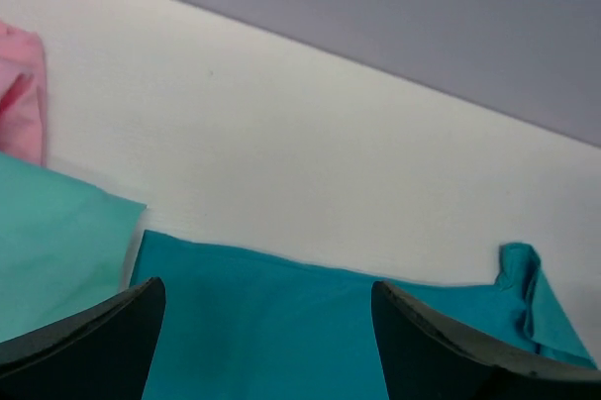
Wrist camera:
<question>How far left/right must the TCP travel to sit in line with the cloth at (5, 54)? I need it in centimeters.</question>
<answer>Left: 19.1 centimetres</answer>
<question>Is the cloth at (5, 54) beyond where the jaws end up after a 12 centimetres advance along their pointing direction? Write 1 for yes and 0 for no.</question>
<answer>1</answer>
